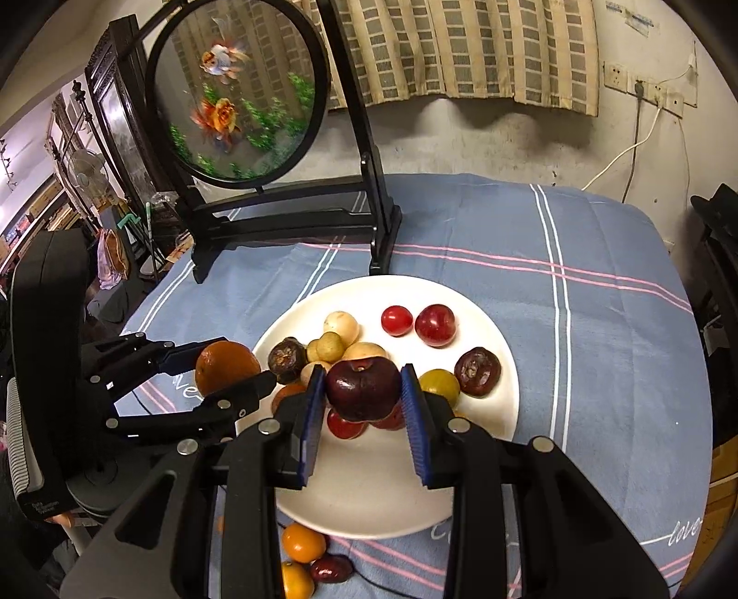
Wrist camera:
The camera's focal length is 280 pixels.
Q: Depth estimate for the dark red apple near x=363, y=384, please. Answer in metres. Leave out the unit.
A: 0.108
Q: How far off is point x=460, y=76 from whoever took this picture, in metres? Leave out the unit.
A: 0.554
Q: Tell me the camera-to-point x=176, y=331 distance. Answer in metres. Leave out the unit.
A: 0.378
